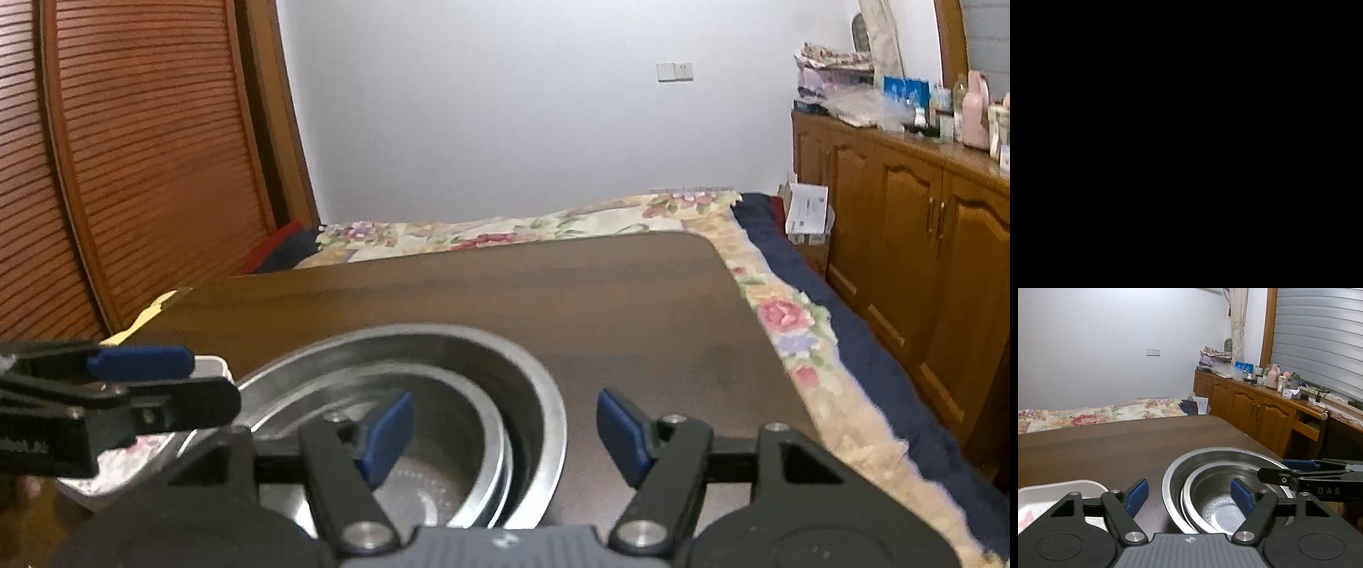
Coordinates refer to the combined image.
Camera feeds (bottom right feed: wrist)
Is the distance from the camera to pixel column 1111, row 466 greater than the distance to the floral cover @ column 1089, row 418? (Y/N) N
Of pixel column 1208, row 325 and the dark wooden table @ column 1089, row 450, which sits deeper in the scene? pixel column 1208, row 325
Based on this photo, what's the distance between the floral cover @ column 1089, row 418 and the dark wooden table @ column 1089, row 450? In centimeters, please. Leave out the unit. 93.4
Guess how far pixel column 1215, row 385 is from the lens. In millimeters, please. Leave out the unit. 1998
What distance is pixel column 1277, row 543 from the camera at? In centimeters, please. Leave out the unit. 5.0
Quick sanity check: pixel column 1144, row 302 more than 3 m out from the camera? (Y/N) N
